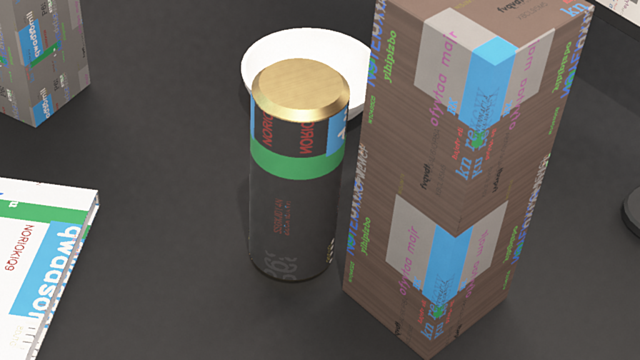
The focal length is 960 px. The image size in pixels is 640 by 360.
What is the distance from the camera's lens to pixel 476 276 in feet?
1.721

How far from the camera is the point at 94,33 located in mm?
756

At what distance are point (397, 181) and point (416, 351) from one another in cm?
11.5

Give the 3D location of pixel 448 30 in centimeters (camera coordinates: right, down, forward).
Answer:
(5.6, -6.5, 41.6)

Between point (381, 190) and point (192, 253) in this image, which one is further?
point (192, 253)

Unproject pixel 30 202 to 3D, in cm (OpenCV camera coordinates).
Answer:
(-18.1, 1.4, 59.8)

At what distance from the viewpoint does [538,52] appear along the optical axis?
16.69 inches

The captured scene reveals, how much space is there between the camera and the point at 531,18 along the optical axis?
42.7 centimetres

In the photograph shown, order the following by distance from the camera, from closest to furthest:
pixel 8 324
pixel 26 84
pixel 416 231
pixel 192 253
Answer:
pixel 416 231 → pixel 8 324 → pixel 192 253 → pixel 26 84

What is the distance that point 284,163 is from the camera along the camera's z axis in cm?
51.2

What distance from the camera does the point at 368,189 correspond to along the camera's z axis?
20.11 inches

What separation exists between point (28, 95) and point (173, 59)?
0.127m

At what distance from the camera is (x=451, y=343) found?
0.556 metres

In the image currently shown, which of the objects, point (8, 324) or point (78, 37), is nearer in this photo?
point (8, 324)

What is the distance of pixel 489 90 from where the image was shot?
1.345 ft

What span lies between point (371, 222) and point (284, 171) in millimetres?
55

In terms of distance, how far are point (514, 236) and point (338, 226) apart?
12.9 cm
